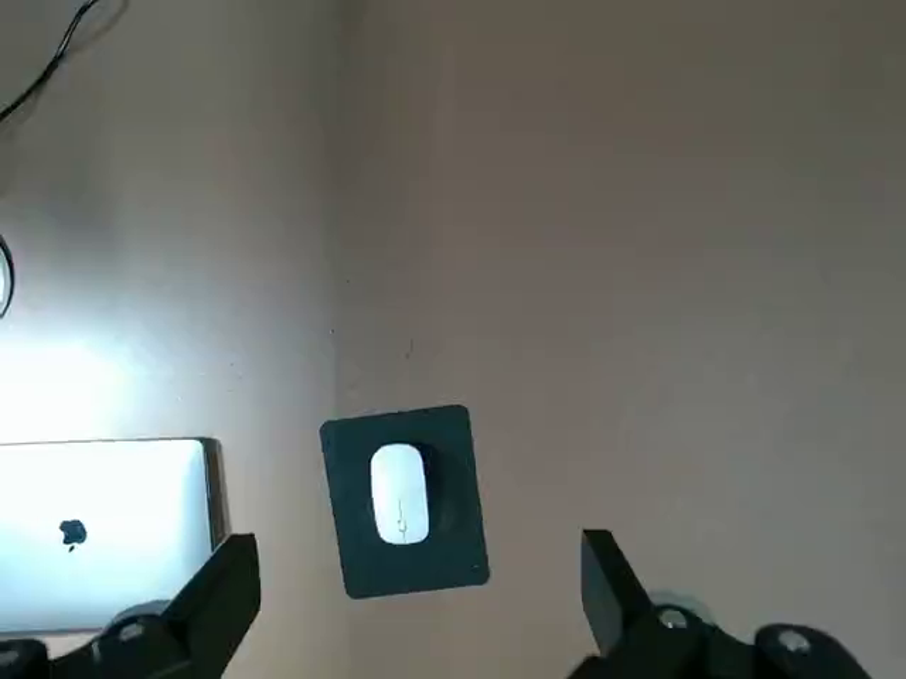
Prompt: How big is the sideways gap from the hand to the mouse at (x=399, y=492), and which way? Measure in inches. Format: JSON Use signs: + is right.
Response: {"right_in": -2.0}

